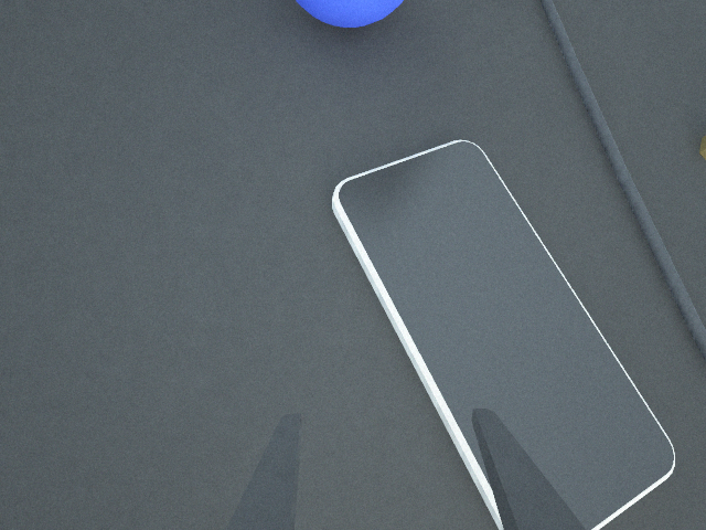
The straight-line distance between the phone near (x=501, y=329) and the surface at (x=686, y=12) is 252 millimeters.
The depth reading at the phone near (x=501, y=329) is 178 millimeters.
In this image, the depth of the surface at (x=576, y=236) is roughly 210 millimeters.
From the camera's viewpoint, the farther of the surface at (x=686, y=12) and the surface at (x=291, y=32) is the surface at (x=686, y=12).
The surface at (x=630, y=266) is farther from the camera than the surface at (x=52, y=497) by 66 millimeters.
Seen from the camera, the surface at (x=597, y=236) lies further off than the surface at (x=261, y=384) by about 47 millimeters.
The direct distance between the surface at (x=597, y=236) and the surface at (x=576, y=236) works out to 11 millimeters.
